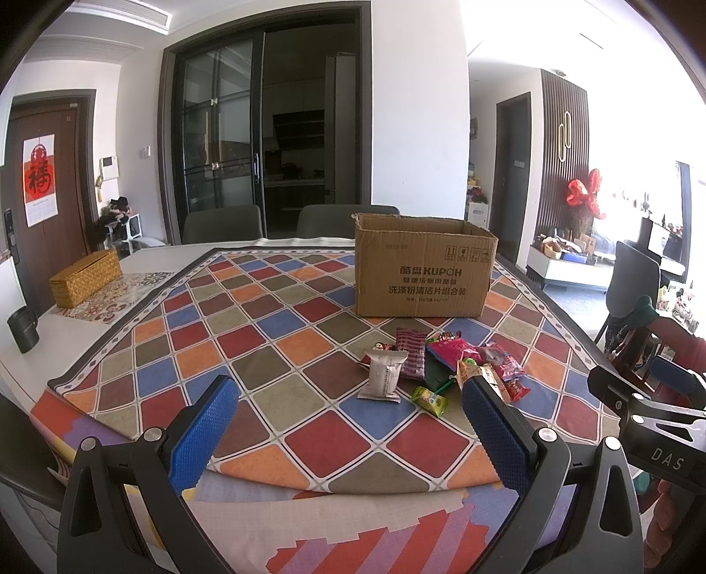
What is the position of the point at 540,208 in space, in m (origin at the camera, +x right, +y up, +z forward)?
(1.886, 0.911, 2.082)

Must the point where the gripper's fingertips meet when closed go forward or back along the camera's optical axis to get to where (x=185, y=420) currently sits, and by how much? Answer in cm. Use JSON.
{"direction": "back", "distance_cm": 6.0}

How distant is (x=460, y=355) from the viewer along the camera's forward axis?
1.065ft

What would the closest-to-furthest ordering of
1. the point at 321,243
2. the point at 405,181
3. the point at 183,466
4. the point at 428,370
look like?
1. the point at 183,466
2. the point at 428,370
3. the point at 321,243
4. the point at 405,181

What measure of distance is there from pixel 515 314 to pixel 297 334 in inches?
16.19

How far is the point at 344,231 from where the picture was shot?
36.44 inches

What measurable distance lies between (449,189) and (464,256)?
1314 mm

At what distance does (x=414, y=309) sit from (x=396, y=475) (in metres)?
0.284

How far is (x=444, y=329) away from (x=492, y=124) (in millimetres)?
3802

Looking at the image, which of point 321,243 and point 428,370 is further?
point 321,243

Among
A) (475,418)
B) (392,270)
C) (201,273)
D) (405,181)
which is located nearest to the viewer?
(475,418)

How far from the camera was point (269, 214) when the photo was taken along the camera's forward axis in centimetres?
344.2

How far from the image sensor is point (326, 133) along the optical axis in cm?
158.6

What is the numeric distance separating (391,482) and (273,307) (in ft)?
1.212

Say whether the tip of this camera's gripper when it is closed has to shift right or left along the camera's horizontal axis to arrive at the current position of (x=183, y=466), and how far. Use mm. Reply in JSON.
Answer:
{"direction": "left", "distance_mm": 49}

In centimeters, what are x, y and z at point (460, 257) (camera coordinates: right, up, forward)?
(17.3, 6.8, 39.7)

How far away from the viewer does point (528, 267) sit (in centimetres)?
231.1

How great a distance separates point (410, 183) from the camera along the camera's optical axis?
1.482 metres

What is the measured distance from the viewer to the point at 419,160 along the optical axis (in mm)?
1409

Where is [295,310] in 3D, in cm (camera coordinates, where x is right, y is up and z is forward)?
(-9.7, -1.8, 48.2)

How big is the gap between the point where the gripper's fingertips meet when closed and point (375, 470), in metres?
0.153

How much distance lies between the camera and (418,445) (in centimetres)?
24.1

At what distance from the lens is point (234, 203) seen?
1.723 meters

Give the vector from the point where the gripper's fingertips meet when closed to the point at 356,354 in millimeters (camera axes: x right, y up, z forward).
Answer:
(10, -40, 244)

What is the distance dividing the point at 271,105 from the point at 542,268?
3812 millimetres

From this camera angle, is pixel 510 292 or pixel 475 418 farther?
pixel 510 292
